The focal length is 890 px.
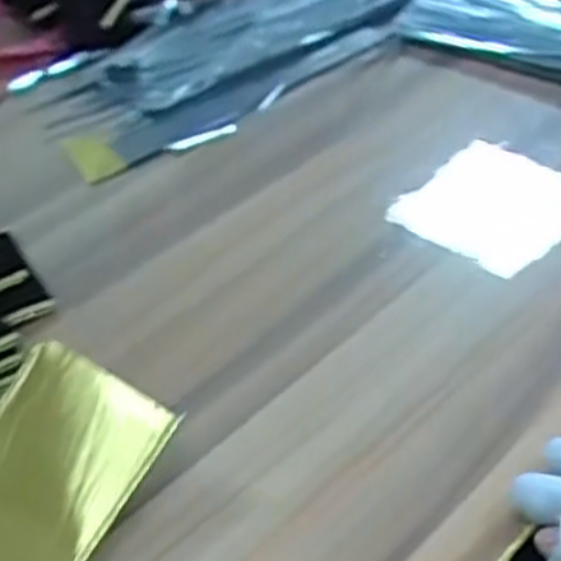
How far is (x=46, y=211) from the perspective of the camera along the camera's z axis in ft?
1.812

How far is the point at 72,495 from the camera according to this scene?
31.5 cm

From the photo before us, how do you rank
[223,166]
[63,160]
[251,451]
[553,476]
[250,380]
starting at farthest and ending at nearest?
1. [63,160]
2. [223,166]
3. [250,380]
4. [251,451]
5. [553,476]

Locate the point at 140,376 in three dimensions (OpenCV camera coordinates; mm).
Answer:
(-60, 42, 393)

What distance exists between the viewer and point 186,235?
0.428 m

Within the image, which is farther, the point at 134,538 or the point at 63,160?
the point at 63,160

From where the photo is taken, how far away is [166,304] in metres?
0.403

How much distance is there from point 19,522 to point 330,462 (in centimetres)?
11.5

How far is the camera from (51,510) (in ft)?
1.026

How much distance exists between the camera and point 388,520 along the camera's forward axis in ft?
1.063

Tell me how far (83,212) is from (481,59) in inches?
9.99

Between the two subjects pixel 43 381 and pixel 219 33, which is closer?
pixel 43 381

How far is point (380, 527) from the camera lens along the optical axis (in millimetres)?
323

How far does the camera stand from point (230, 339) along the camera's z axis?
0.396 meters

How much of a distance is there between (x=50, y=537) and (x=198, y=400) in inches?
3.82

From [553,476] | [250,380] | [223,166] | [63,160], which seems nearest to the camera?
[553,476]

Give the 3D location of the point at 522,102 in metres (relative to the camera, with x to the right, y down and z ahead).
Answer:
(0.143, -0.104, 0.530)

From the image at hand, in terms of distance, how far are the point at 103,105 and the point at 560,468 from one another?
37.6cm

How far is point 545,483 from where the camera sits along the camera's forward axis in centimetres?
31.0

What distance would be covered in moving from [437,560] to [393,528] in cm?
2.1

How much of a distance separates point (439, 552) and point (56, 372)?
0.153 meters

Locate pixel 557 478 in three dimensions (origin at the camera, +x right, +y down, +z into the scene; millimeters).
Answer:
(99, 71, 310)
